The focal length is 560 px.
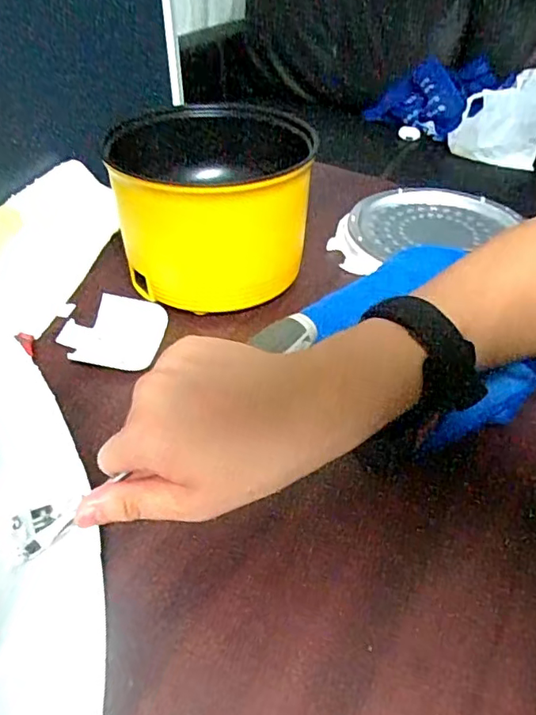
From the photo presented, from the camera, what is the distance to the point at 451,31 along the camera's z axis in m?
1.632

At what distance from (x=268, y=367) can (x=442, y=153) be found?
1618mm

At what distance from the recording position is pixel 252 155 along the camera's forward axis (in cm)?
53.8

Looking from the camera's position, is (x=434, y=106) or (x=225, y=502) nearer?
(x=225, y=502)

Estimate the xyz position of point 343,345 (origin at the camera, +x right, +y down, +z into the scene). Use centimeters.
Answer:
(3.7, -0.6, 28.1)

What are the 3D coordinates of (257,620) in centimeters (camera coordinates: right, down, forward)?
(-0.5, 13.6, 29.2)

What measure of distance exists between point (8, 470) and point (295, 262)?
0.311 meters

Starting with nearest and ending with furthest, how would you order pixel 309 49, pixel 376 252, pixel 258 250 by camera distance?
pixel 258 250
pixel 376 252
pixel 309 49

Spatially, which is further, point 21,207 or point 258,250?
point 21,207

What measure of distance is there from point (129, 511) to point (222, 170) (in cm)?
37.9

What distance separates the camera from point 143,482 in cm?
25.9

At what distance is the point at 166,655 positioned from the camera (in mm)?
275

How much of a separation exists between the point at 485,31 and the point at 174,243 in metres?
1.584

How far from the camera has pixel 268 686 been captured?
268mm

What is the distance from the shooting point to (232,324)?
487mm

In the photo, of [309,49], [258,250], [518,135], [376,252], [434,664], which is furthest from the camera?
[309,49]

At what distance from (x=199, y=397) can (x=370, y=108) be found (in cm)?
190.9

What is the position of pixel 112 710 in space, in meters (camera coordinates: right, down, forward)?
(-0.071, 0.160, 0.256)

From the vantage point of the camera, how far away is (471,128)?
5.234ft

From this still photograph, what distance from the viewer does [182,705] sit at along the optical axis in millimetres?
259

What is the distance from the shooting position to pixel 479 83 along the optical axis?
1.788 metres

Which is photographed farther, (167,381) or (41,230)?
(41,230)
